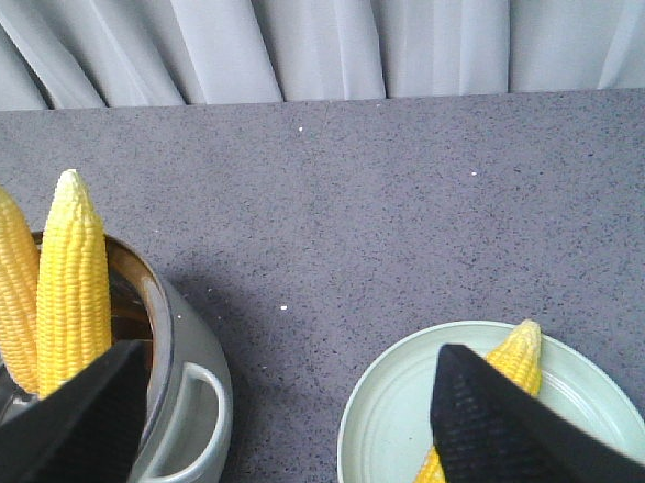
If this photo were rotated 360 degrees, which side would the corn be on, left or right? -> left
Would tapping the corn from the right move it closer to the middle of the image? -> no
